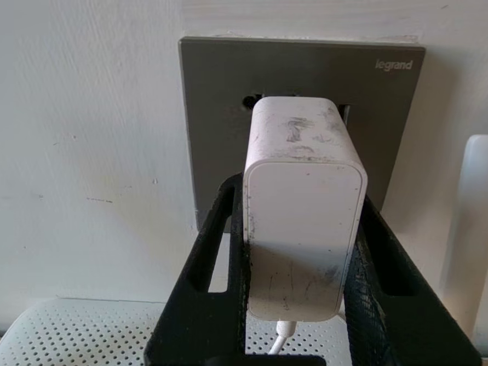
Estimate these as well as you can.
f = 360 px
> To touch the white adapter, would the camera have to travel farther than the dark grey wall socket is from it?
no
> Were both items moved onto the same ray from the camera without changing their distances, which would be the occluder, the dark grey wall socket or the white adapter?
the white adapter
